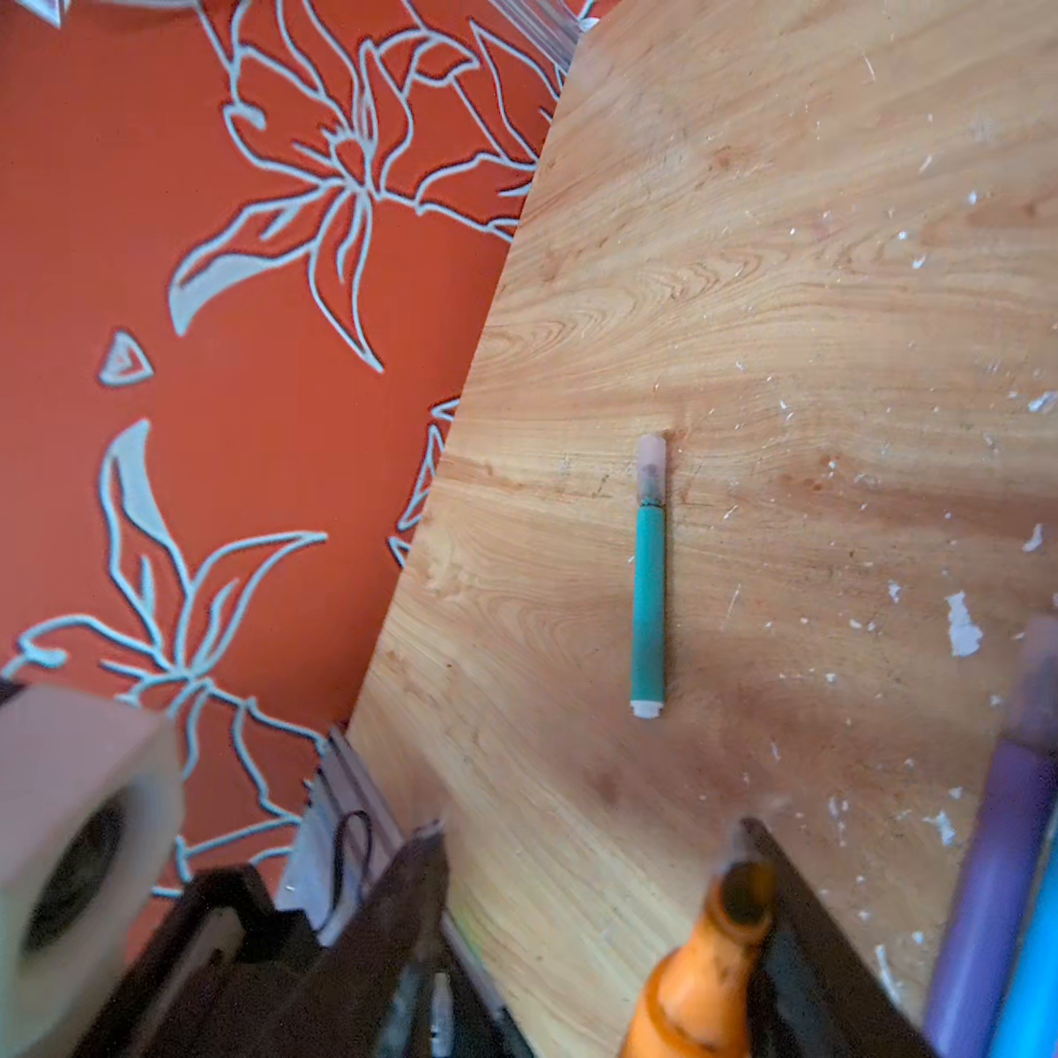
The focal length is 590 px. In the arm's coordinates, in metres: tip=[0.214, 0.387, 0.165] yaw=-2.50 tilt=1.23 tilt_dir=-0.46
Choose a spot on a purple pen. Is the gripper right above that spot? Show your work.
Purple pen: pixel (988, 897)
Spot straight below the gripper: (959, 861)
Error right in the picture ≈ 0.005 m
Error up in the picture ≈ -0.008 m
Picture right, in the arm's axes = (cos(yaw), sin(yaw)) = (cos(-2.50), sin(-2.50)) = (-0.801, -0.598)
Picture up, in the arm's axes = (-sin(yaw), cos(yaw)) = (0.598, -0.801)
Move = error right × picture right + error up × picture up = 0.005 × (-0.801, -0.598) + (-0.008) × (0.598, -0.801) = (-0.009, 0.003) m
Goal = tip + move = (0.214, 0.387) + (-0.009, 0.003) = (0.205, 0.390) m
Length of the move = √((-0.009)² + 0.003²) = 0.009 m
Lined up (within 0.02 m)? 0.009 < 0.02, so yes
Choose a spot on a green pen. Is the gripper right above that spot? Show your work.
Green pen: pixel (647, 605)
Spot straight below the gripper: (959, 861)
Error right in the picture ≈ -0.110 m
Error up in the picture ≈ 0.106 m
Picture right, in the arm's axes = (cos(yaw), sin(yaw)) = (cos(-2.50), sin(-2.50)) = (-0.801, -0.598)
Picture up, in the arm's axes = (-sin(yaw), cos(yaw)) = (0.598, -0.801)
Move = error right × picture right + error up × picture up = -0.110 × (-0.801, -0.598) + 0.106 × (0.598, -0.801) = (0.151, -0.019) m
Goal = tip + move = (0.214, 0.387) + (0.151, -0.019) = (0.365, 0.368) m
Length of the move = √(0.151² + (-0.019)²) = 0.152 m
Lined up (within 0.02 m)? 0.152 ≥ 0.02, so no
